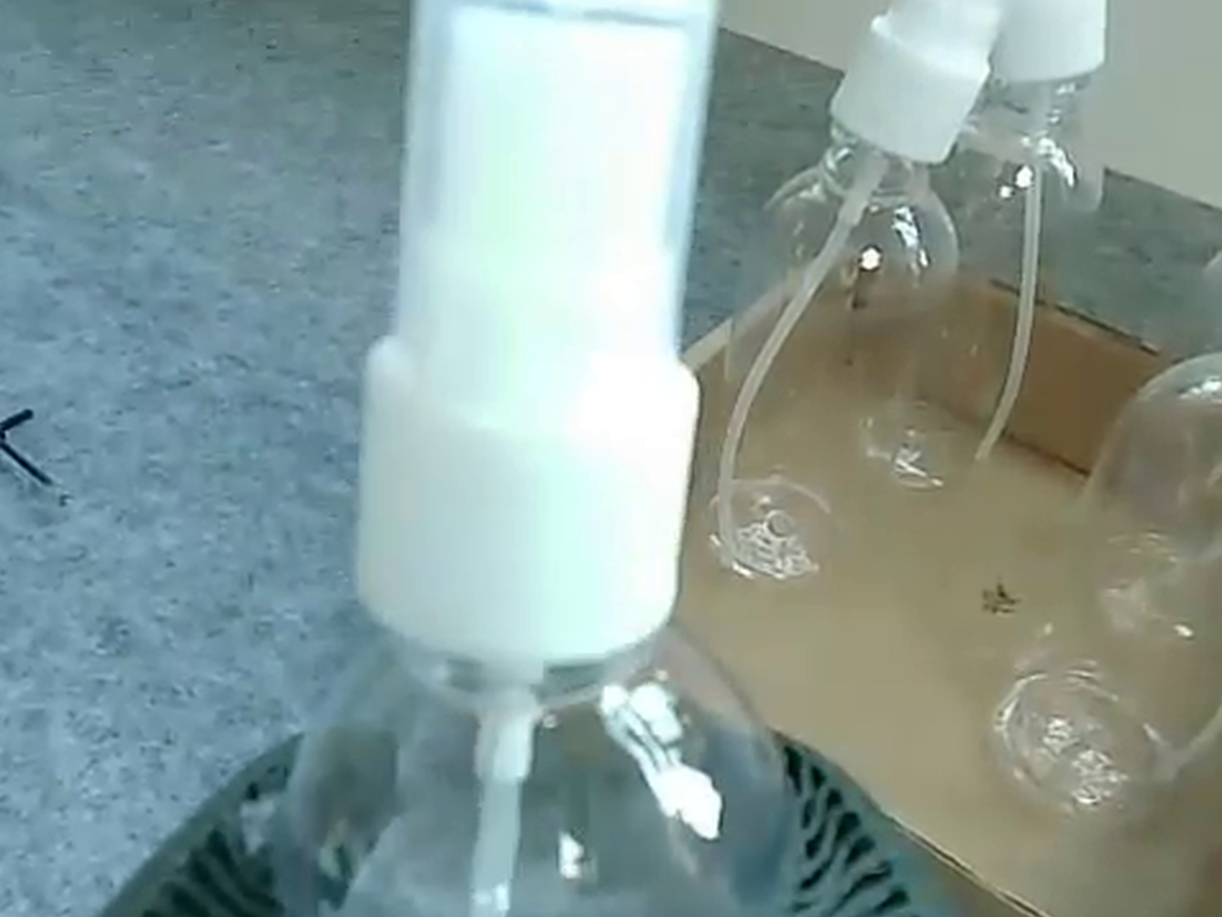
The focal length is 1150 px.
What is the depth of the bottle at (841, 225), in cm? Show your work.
Physical size ~ 3.8 cm
Endpoints: (768, 203), (955, 260)
Apparent size = sqrt((955 - 768)**2 + (260 - 203)**2) = 195 px
Distance from the camera = focal length * physical size / apparent size = 1150 * 3.8 / 195 = 22.4 cm
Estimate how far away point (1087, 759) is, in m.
0.24
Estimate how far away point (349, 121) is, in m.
0.42
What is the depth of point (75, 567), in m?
0.27
